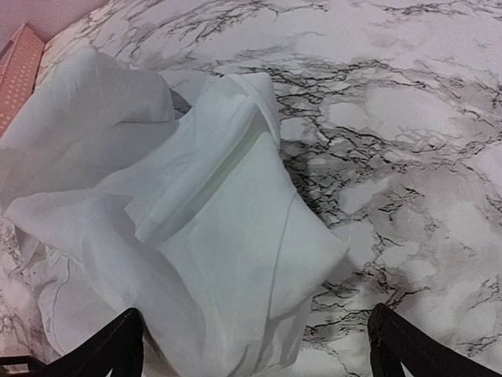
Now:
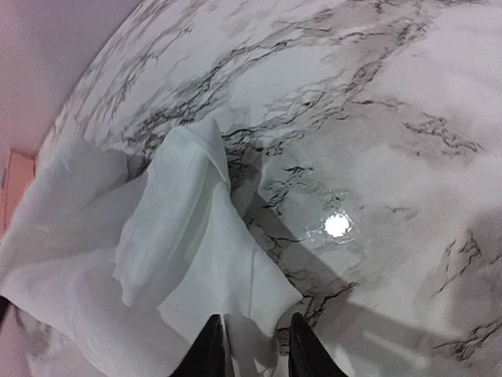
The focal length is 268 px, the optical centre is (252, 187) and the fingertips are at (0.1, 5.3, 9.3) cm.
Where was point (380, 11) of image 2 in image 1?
[494, 106]
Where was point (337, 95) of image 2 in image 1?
[453, 152]
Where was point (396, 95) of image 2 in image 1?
[487, 173]
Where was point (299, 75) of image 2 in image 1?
[430, 119]
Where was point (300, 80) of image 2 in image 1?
[430, 124]
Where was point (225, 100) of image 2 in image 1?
[361, 101]
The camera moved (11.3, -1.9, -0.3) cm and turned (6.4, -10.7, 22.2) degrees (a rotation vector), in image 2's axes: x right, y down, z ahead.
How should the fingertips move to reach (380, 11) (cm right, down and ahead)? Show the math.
In image 1: (494, 106)
Lens distortion: too large to triangulate
Estimated depth ≈ 13.3 cm
Right of the camera ≈ 8.3 cm
Down from the camera ≈ -11.3 cm
From the fingertips = (right, down, depth) - fingertips = (8.3, -11.3, 13.3) - (0.1, 5.3, 9.3) = (8.2, -16.6, 4.0) cm
Is that point where the fingertips would close? no
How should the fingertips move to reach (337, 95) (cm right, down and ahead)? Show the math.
In image 1: (453, 152)
Lens distortion: too large to triangulate
Estimated depth ≈ 14.1 cm
Right of the camera ≈ 4.9 cm
Down from the camera ≈ -5.2 cm
From the fingertips = (right, down, depth) - fingertips = (4.9, -5.2, 14.1) - (0.1, 5.3, 9.3) = (4.8, -10.5, 4.8) cm
Is that point where the fingertips would close? no
